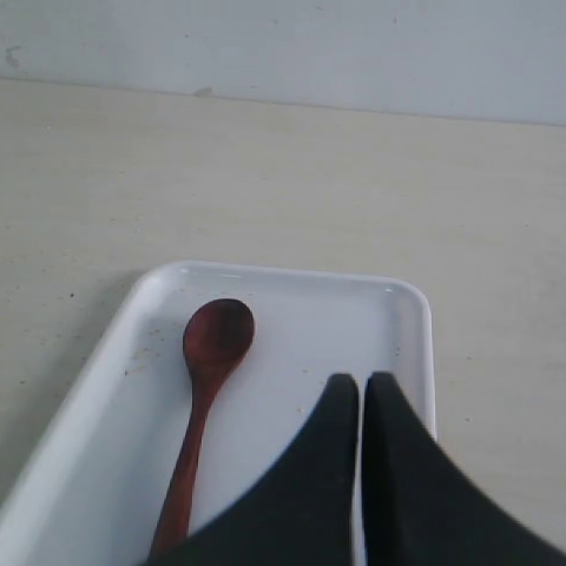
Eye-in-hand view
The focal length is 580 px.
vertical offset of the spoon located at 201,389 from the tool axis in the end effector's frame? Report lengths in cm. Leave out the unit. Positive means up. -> -11.2
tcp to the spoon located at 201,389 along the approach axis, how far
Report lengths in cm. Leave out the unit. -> 18.2
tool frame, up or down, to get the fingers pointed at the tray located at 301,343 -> down
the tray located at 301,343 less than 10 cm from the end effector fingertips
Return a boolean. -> false
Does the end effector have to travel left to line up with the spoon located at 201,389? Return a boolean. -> true
